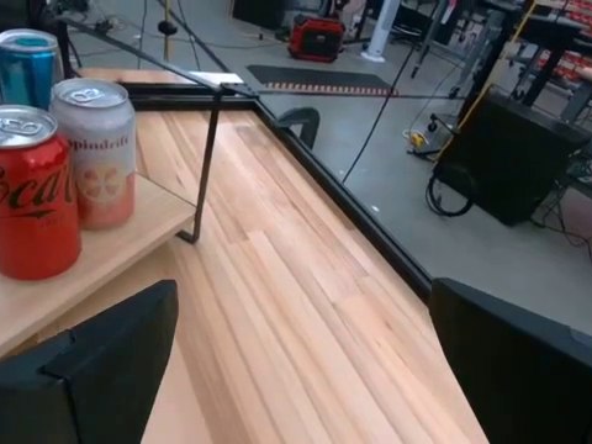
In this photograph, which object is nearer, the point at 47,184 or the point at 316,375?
the point at 47,184

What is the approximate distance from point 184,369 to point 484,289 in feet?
6.026

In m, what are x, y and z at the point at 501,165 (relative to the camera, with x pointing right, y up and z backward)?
(1.140, 0.312, -2.291)

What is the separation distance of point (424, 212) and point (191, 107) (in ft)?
6.034

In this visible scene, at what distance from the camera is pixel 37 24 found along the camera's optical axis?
0.498 metres

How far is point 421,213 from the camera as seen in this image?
7.477 feet

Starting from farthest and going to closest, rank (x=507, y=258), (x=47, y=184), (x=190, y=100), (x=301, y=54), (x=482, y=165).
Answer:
(x=301, y=54) → (x=482, y=165) → (x=507, y=258) → (x=190, y=100) → (x=47, y=184)

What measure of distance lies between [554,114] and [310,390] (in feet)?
9.271

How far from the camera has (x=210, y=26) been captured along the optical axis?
168.06 inches

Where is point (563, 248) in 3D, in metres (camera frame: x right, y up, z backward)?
(1.519, -0.152, -2.356)

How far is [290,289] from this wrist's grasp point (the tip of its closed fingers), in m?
0.326

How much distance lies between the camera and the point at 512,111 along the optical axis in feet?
7.187

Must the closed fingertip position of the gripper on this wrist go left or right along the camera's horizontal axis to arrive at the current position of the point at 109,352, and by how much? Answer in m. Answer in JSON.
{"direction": "left", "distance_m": 0.036}

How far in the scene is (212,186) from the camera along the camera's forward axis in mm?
544

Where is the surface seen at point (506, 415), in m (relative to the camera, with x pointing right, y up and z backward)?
(0.041, -0.038, -0.080)

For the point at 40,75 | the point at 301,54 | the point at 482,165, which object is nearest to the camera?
the point at 40,75

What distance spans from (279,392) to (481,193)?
2355mm

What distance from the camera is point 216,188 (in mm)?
543

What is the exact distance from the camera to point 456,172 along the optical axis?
2.413 metres

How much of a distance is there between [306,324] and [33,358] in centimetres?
35.1

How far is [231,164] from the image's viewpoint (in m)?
0.598

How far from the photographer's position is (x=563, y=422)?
0.067m

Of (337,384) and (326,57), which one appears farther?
(326,57)

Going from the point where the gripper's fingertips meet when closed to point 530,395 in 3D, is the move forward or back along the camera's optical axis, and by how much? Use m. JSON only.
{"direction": "back", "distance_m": 0.036}

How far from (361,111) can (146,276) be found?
10.494ft

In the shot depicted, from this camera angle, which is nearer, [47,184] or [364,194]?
[47,184]

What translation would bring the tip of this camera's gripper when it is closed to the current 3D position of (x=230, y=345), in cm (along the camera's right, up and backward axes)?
(-6.3, -9.2, -24.6)
